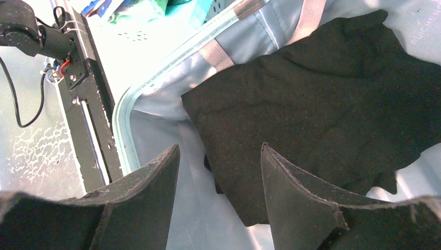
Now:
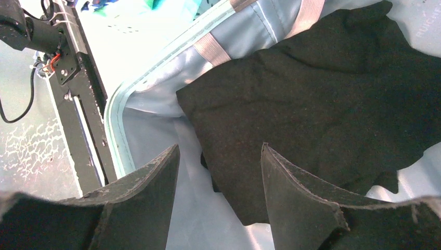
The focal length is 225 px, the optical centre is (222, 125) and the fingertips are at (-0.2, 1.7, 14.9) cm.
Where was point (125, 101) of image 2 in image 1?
[133, 103]
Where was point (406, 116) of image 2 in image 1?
[403, 118]
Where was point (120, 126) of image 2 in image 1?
[128, 127]
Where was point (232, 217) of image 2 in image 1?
[234, 219]
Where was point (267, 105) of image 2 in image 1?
[268, 108]
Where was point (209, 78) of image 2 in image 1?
[213, 82]
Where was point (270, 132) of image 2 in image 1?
[272, 134]
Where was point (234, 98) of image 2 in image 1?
[237, 102]
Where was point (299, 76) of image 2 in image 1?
[299, 80]
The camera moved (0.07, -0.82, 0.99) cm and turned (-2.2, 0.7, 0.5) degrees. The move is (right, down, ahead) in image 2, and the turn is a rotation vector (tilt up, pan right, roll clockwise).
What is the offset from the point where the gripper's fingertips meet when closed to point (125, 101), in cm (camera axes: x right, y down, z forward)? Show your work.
Match in image 1: (133, 103)
Lens distortion: small
Corrected for the turn = (133, 103) rotated by (2.2, -0.7, -0.5) degrees = (129, 95)
Parallax in y = 95 − 101 = -6 px, too small to triangulate
Depth by eye ≈ 28.1 cm
Right of the camera = (x − centre x) × depth ÷ focal length = (125 − 222) × 28.1 ÷ 225 = -12.1 cm
Down from the camera = (y − centre y) × depth ÷ focal length = (101 − 125) × 28.1 ÷ 225 = -3.0 cm
From the fingertips = (right, down, depth) − fingertips = (-12.1, -3.0, 28.1) − (-0.2, 1.7, 14.9) = (-11.9, -4.7, 13.2) cm
Would closing now pinch that exact spot? no
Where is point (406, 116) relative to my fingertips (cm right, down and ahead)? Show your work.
Match in image 1: (403, 118)
Lens distortion: small
Corrected for the turn = (403, 118) rotated by (2.2, -0.7, -0.5) degrees = (399, 108)
Parallax in y = 108 − 116 = -8 px, too small to triangulate
Depth by eye ≈ 21.4 cm
Right of the camera ≈ 17.8 cm
Down from the camera ≈ -0.8 cm
From the fingertips = (right, down, depth) − fingertips = (17.8, -0.8, 21.4) − (-0.2, 1.7, 14.9) = (18.0, -2.5, 6.5) cm
Would closing now pinch that exact spot? no
